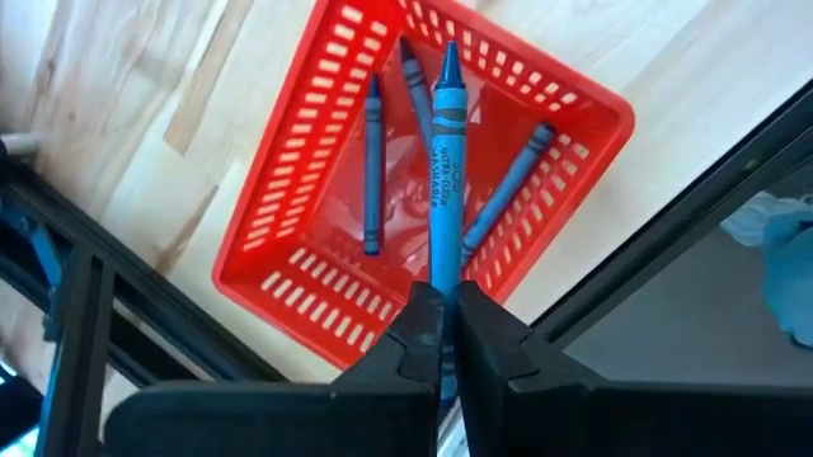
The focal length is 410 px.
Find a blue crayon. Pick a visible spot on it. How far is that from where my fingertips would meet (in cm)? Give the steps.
Where the fingertips would meet: at (447, 303), depth ≈ 11.0 cm
Blue crayon: at (374, 119), depth ≈ 19.6 cm
Forward = object depth − fingertip depth = 19.6 − 11.0 = 8.6 cm
Right of the fingertips ≈ -2.7 cm
Down from the fingertips ≈ -7.2 cm
Total distance = √(forward² + right² + down²) = √(8.6² + (-2.7)² + (-7.2)²) = 11.5 cm
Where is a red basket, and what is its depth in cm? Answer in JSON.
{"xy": [295, 271], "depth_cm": 21.5}
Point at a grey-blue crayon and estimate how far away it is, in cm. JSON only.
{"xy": [413, 75], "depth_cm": 18.7}
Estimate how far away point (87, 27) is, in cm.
22.6
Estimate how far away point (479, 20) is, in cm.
12.9
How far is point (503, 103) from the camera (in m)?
0.185
